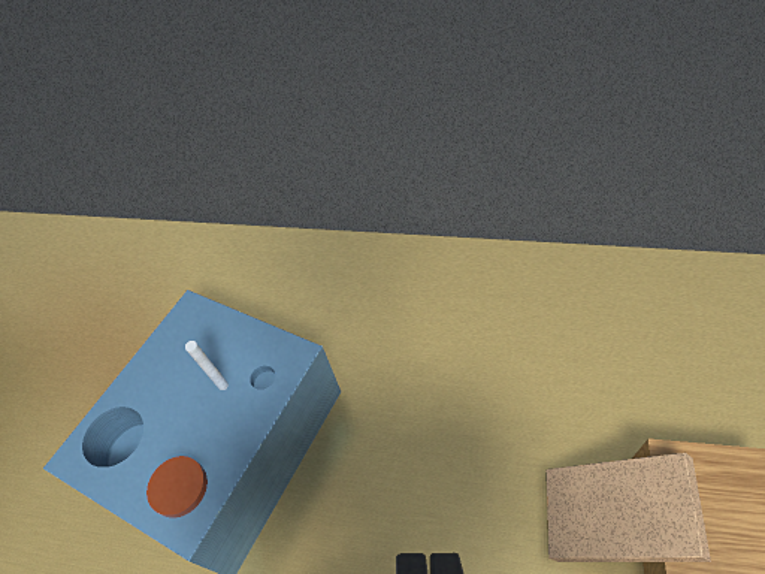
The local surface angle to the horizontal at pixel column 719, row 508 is 0 deg.
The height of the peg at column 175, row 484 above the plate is 0.6 cm.
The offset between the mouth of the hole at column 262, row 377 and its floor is 0.8 cm.
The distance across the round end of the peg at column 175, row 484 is 3.1 cm.
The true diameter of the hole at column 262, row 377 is 1.6 cm.
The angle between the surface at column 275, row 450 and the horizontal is 90 deg.
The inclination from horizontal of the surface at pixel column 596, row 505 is 39 deg.
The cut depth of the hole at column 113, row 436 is 3.0 cm.
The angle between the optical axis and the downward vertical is 35 deg.
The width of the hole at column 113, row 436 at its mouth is 3.6 cm.
